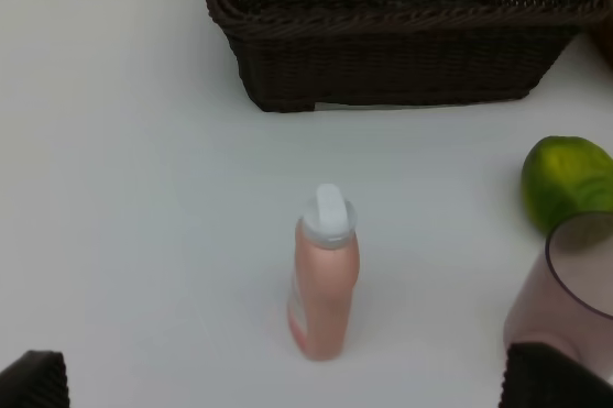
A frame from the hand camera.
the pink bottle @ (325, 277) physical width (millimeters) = 33
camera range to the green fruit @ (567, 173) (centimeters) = 44
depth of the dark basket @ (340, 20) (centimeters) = 45
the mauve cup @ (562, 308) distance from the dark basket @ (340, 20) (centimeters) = 23
